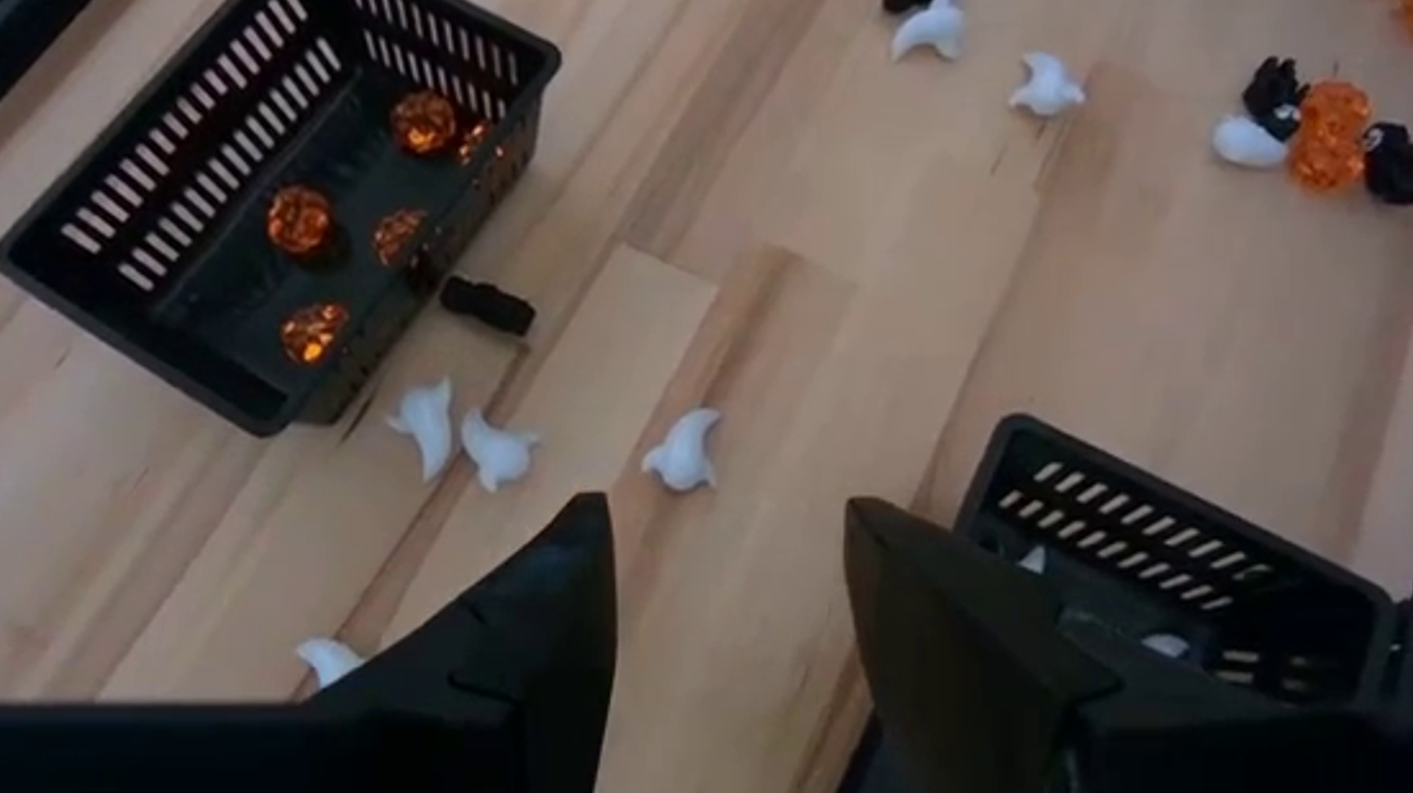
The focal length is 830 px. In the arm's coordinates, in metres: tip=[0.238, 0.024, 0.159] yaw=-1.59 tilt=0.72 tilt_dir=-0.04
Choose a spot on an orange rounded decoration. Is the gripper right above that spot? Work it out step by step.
Orange rounded decoration: pixel (421, 119)
Spot straight below the gripper: (698, 649)
Error right in the picture ≈ -0.104 m
Error up in the picture ≈ 0.192 m
Picture right, in the arm's axes = (cos(yaw), sin(yaw)) = (cos(-1.59), sin(-1.59)) = (-0.019, -1.000)
Picture up, in the arm's axes = (-sin(yaw), cos(yaw)) = (1.000, -0.019)
Move = error right × picture right + error up × picture up = -0.104 × (-0.019, -1.000) + 0.192 × (1.000, -0.019) = (0.194, 0.100) m
Target = tip + move = (0.238, 0.024) + (0.194, 0.100) = (0.432, 0.124) m
Distance to move = √(0.194² + 0.100²) = 0.218 m
Lined up (within 0.02 m)? 0.218 ≥ 0.02, so no
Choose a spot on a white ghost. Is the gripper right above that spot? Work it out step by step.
White ghost: pixel (678, 458)
Spot straight below the gripper: (698, 649)
Error right in the picture ≈ -0.006 m
Error up in the picture ≈ 0.060 m
Picture right, in the arm's axes = (cos(yaw), sin(yaw)) = (cos(-1.59), sin(-1.59)) = (-0.019, -1.000)
Picture up, in the arm's axes = (-sin(yaw), cos(yaw)) = (1.000, -0.019)
Move = error right × picture right + error up × picture up = -0.006 × (-0.019, -1.000) + 0.060 × (1.000, -0.019) = (0.060, 0.005) m
Target = tip + move = (0.238, 0.024) + (0.060, 0.005) = (0.298, 0.029) m
Distance to move = √(0.060² + 0.005²) = 0.060 m
Lined up (within 0.02 m)? 0.060 ≥ 0.02, so no
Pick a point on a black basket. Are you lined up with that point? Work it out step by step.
Black basket: pixel (137, 250)
Spot straight below the gripper: (698, 649)
Error right in the picture ≈ -0.195 m
Error up in the picture ≈ 0.130 m
Picture right, in the arm's axes = (cos(yaw), sin(yaw)) = (cos(-1.59), sin(-1.59)) = (-0.019, -1.000)
Picture up, in the arm's axes = (-sin(yaw), cos(yaw)) = (1.000, -0.019)
Move = error right × picture right + error up × picture up = -0.195 × (-0.019, -1.000) + 0.130 × (1.000, -0.019) = (0.134, 0.193) m
Target = tip + move = (0.238, 0.024) + (0.134, 0.193) = (0.372, 0.217) m
Distance to move = √(0.134² + 0.193²) = 0.235 m
Lined up (within 0.02 m)? 0.235 ≥ 0.02, so no
